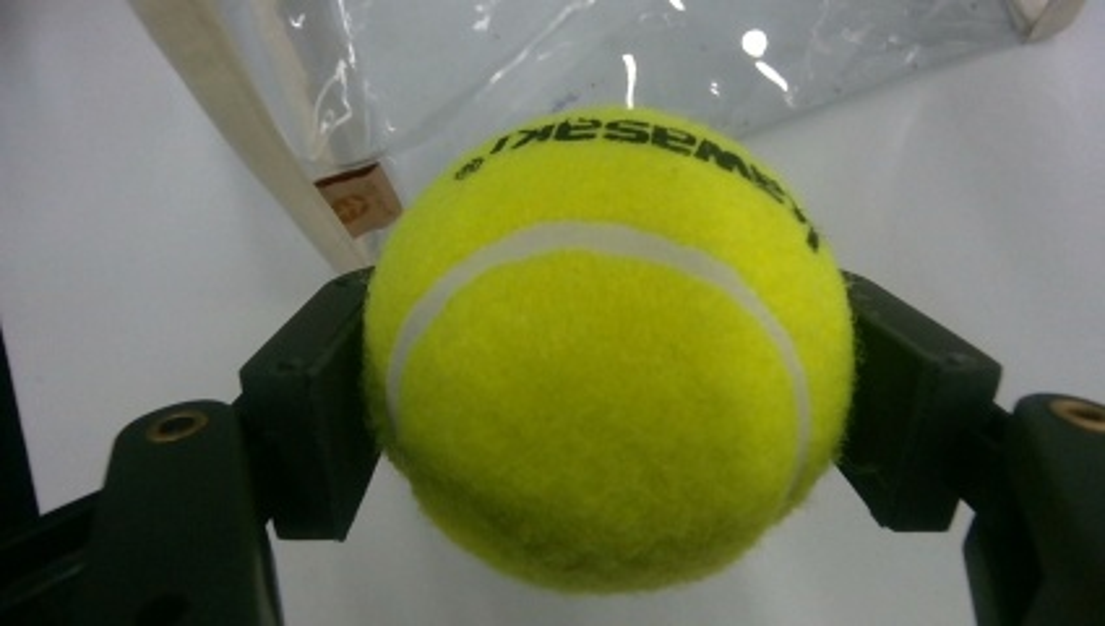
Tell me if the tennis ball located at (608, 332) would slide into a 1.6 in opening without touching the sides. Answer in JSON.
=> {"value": false}
